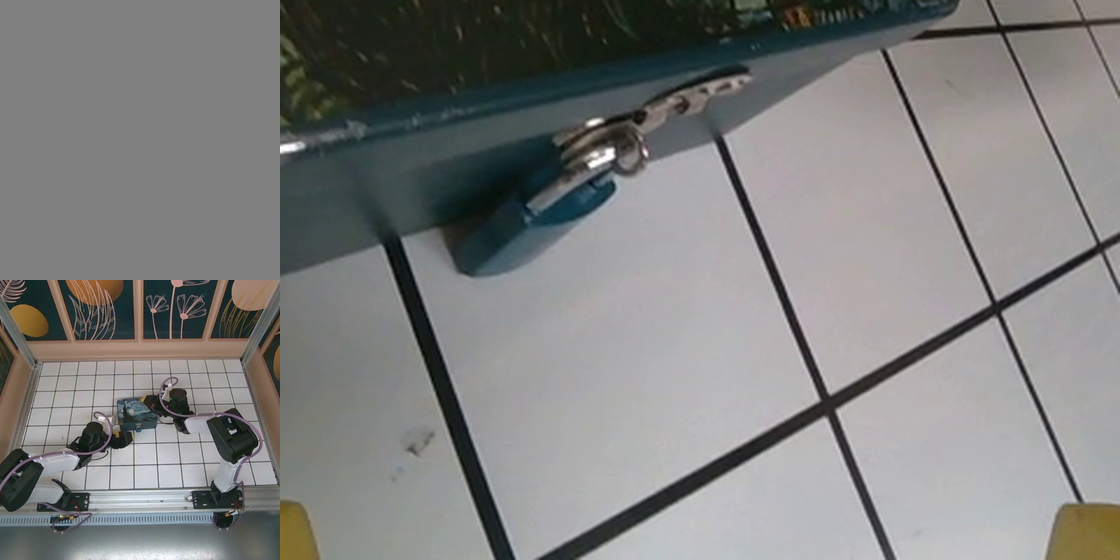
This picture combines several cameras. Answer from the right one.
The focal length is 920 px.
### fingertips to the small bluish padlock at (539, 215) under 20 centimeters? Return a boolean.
True

